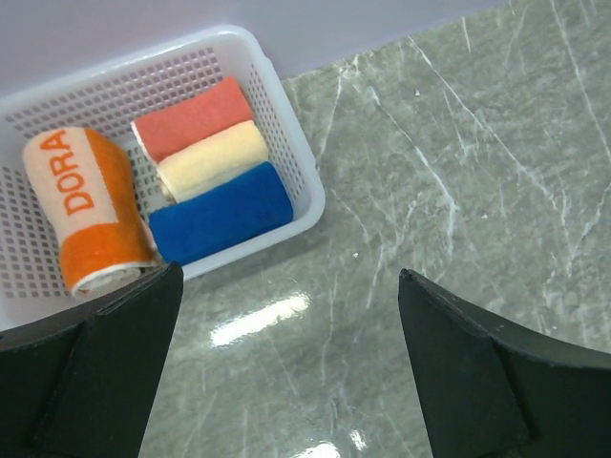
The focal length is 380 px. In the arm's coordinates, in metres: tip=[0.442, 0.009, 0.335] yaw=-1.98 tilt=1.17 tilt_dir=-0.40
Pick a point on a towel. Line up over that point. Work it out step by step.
Towel: pixel (249, 205)
Where the gripper would land: (303, 320)
Offset right in the image ≈ -0.061 m
Offset up in the image ≈ 0.120 m
Image right, in the arm's axes = (cos(yaw), sin(yaw)) = (cos(-1.98), sin(-1.98)) = (-0.398, -0.917)
Image up, in the arm's axes = (-sin(yaw), cos(yaw)) = (0.917, -0.398)
Move = offset right · image right + offset up · image up = -0.061 · (-0.398, -0.917) + 0.120 · (0.917, -0.398) = (0.134, 0.008) m
New position = tip + move = (0.442, 0.009) + (0.134, 0.008) = (0.576, 0.017) m
Length of the move = √(0.134² + 0.008²) = 0.134 m
Lined up to begin with (within 0.02 m)? 0.134 ≥ 0.02, so no
